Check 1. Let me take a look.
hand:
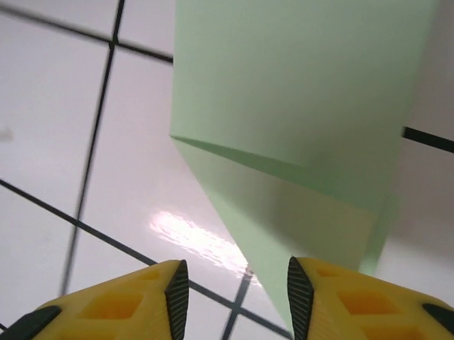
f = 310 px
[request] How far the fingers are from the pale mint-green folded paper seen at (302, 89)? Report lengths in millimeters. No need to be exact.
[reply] 74
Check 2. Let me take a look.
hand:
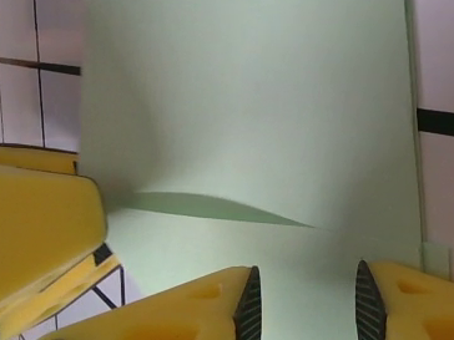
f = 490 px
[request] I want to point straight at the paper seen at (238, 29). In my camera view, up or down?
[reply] up
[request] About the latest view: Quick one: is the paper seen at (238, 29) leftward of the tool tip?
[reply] yes
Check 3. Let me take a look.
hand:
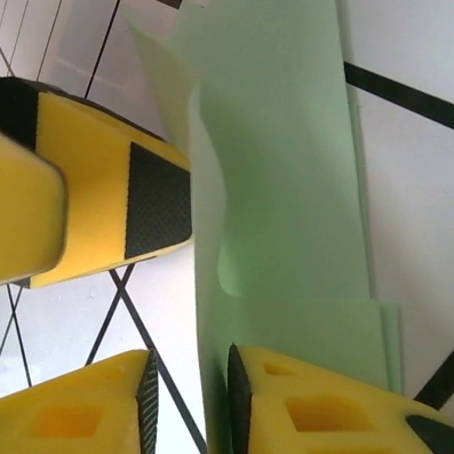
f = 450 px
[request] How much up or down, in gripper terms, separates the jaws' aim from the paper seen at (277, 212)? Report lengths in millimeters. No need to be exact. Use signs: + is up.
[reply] 21
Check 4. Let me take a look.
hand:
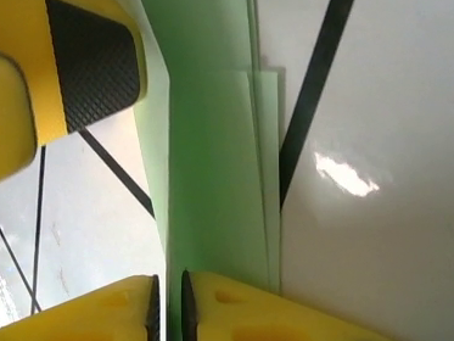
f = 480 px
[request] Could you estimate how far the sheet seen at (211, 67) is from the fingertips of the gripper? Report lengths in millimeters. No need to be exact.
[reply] 45
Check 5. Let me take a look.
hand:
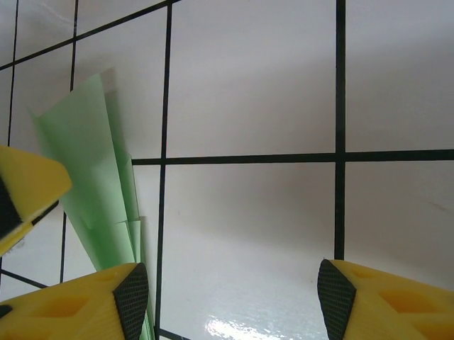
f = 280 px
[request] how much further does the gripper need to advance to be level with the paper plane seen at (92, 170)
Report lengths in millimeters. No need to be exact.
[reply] 112
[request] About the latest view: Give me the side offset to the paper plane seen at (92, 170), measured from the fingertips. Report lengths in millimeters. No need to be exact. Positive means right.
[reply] -99
